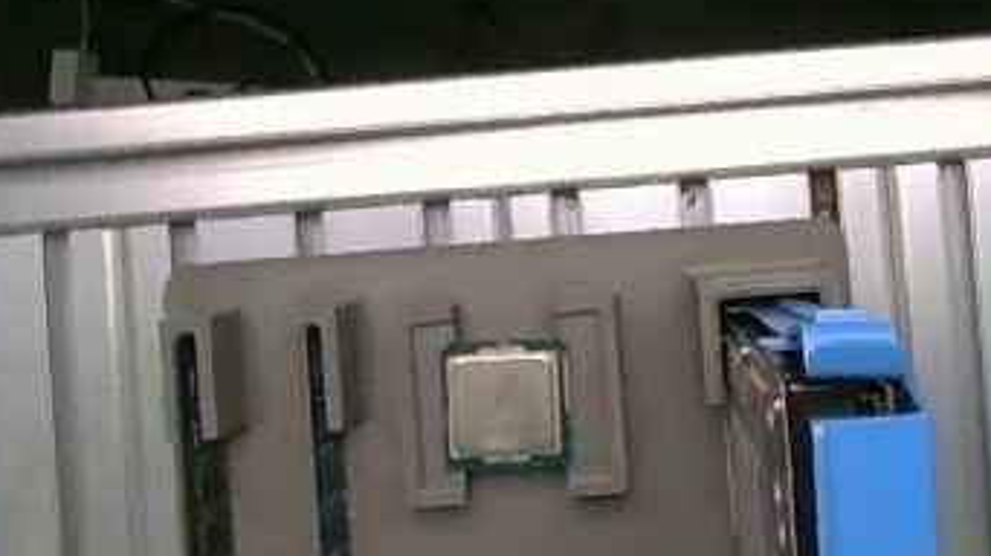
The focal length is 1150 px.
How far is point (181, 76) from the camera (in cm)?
119.8
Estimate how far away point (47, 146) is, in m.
0.356
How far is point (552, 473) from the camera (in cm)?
34.4
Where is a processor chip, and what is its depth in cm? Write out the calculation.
Location: (505, 389)
Edges: (503, 342), (507, 464)
Size in pixels = sqrt((507 - 503)**2 + (464 - 342)**2) = 122 px
Real size ~ 3.5 cm
Distance from the camera = focal length * real size / size in pixels = 1150 * 3.5 / 122 = 33.0 cm
